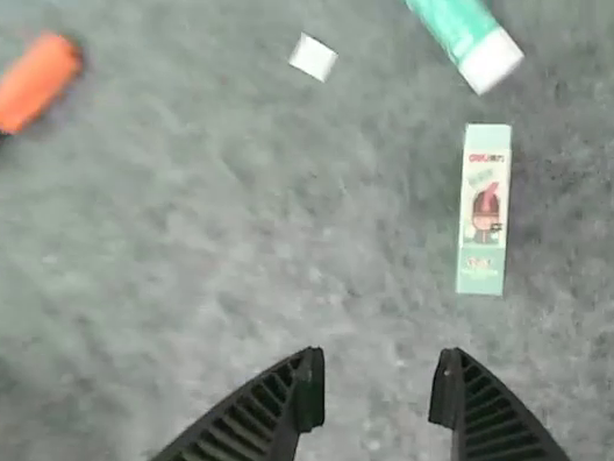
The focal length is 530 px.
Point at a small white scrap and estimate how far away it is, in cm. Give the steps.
Location: (314, 58)
Opposite edges: (295, 49), (332, 67)
Apparent span = √((332 − 295)² + (67 − 49)²) = 41 px
Physical span ≈ 1.5 cm
Depth = focal length × physical span ÷ apparent span = 530 × 1.5 ÷ 41 = 19.4 cm
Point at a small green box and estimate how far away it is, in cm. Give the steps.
Location: (487, 148)
Opposite edges: (479, 293), (489, 125)
Apparent span = √((489 − 479)² + (293 − 125)²) = 168 px
Physical span ≈ 5.8 cm
Depth = focal length × physical span ÷ apparent span = 530 × 5.8 ÷ 168 = 18.3 cm
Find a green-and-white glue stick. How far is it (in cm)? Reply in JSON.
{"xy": [479, 47], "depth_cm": 17.8}
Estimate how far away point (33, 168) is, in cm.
21.4
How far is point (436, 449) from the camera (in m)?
0.21
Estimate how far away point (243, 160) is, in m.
0.20
